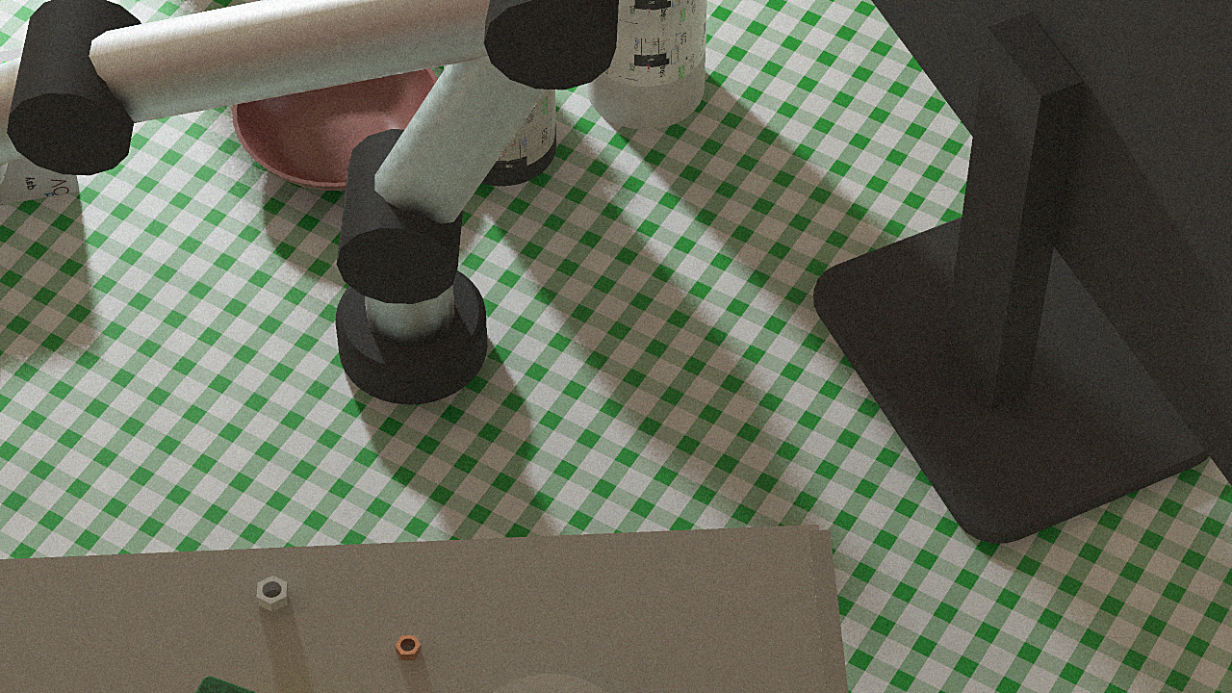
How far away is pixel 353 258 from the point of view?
1.73 metres

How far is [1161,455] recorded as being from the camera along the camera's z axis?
5.875ft

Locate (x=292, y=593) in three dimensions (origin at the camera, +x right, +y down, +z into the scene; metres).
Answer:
(-0.141, 0.108, 1.349)

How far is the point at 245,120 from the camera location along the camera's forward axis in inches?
76.07

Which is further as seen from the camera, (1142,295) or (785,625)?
(1142,295)

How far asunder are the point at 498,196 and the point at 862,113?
241mm

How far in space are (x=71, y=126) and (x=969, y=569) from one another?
1.832ft

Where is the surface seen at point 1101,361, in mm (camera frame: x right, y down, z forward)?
(288, 9, 1833)

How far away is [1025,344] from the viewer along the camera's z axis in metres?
1.77

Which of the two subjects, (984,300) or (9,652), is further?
(984,300)

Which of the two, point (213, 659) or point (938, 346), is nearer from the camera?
point (213, 659)

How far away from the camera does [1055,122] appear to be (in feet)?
5.32

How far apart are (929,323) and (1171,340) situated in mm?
254

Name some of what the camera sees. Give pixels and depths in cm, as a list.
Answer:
- monitor (1123, 210): 161.7 cm

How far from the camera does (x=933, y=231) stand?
1895 mm

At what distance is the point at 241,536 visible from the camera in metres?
1.77

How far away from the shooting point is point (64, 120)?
1.68m

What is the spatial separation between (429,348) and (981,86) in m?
0.37
